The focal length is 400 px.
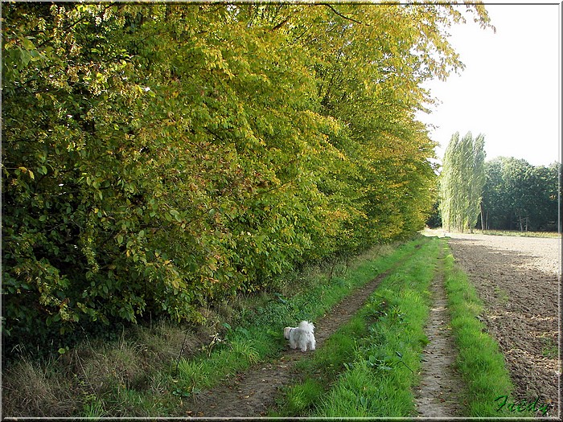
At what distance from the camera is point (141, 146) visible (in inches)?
160

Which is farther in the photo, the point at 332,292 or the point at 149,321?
the point at 332,292

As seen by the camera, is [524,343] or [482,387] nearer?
[482,387]

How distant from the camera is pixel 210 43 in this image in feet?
17.2

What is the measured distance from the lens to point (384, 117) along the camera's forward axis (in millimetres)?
12961

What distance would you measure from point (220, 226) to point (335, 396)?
2233 mm

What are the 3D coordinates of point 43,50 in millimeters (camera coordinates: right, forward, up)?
(-2222, 3717, 1504)

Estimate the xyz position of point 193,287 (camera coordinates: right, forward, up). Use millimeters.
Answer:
(-1139, 5141, -988)

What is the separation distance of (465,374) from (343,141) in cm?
706

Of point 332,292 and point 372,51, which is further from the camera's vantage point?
point 332,292

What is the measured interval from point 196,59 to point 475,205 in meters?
40.0

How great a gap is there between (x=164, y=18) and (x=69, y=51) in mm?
1431

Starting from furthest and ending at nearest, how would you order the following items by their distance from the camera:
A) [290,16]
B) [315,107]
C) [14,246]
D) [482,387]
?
[315,107]
[290,16]
[482,387]
[14,246]

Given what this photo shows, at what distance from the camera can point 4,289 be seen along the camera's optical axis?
383cm

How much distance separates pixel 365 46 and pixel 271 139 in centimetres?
242

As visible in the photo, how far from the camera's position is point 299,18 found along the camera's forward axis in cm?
716

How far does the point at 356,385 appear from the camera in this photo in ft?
14.9

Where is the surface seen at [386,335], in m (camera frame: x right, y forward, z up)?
(1.65, 6.25, -1.96)

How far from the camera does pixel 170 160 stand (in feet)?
13.6

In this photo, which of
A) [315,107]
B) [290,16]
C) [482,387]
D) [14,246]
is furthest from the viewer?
[315,107]

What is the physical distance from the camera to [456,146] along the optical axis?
41.4 meters

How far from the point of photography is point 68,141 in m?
3.76

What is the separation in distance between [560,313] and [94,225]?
361 inches
